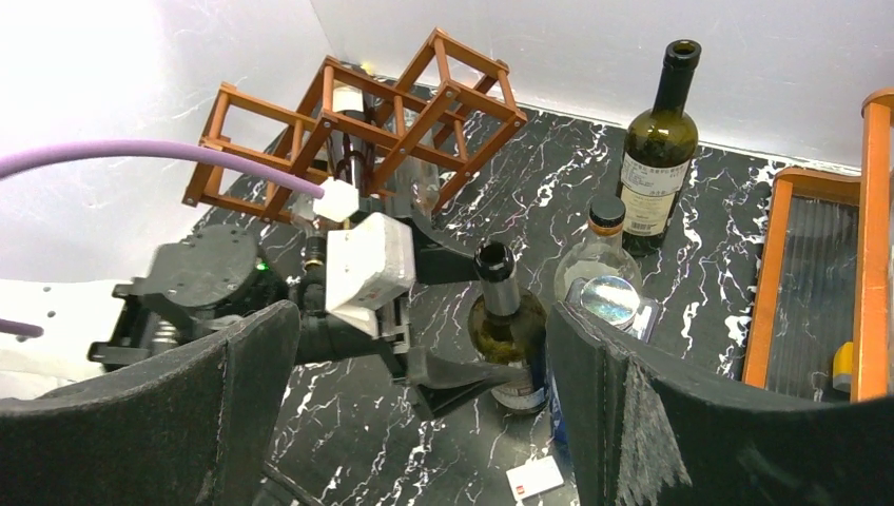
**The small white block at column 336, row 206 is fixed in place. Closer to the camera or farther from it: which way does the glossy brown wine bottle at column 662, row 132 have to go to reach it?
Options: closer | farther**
closer

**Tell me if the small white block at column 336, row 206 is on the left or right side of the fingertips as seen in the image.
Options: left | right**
left

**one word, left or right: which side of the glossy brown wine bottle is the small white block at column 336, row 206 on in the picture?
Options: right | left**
left

